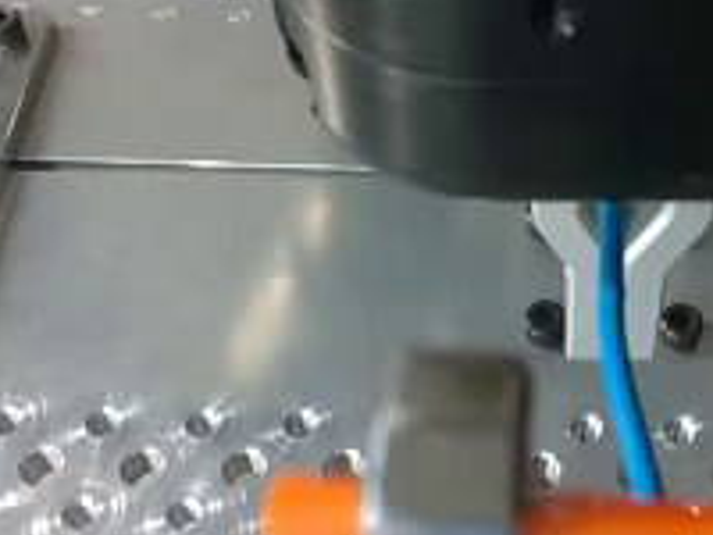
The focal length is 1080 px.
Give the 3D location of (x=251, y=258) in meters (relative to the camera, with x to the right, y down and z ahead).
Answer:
(-0.024, -0.002, 0.258)

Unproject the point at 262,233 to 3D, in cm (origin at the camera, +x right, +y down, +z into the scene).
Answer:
(-2.2, -0.8, 26.2)

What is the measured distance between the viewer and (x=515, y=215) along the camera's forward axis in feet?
0.848

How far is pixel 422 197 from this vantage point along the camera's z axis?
264 millimetres

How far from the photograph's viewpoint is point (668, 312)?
232 millimetres

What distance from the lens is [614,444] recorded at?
22.1 cm

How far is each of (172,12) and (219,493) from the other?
146 millimetres

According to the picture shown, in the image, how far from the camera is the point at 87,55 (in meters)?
0.302

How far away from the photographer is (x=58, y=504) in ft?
0.742

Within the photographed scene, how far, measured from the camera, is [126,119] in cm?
28.7

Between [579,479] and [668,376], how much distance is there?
32mm

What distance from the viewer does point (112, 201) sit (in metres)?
0.271

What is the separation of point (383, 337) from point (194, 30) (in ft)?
0.371

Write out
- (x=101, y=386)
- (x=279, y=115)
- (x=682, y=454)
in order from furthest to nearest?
(x=279, y=115), (x=101, y=386), (x=682, y=454)

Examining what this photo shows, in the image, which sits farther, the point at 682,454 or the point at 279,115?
the point at 279,115

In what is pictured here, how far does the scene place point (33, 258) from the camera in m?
0.263

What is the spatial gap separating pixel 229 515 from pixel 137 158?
10.0cm

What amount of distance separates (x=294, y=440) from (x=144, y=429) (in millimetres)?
31

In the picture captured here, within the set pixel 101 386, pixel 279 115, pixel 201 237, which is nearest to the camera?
pixel 101 386

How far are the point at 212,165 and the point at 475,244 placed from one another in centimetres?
6.9

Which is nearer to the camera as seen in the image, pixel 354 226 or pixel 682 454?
pixel 682 454

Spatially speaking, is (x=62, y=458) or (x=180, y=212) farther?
(x=180, y=212)

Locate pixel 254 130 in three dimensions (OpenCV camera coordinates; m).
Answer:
(-0.025, -0.035, 0.282)
